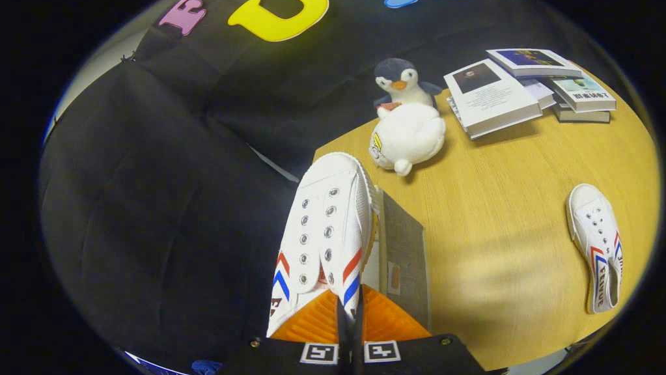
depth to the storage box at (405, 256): 0.254m
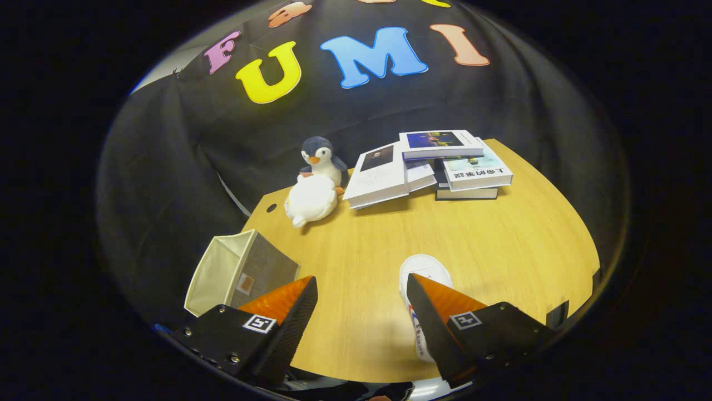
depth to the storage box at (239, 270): 0.249m
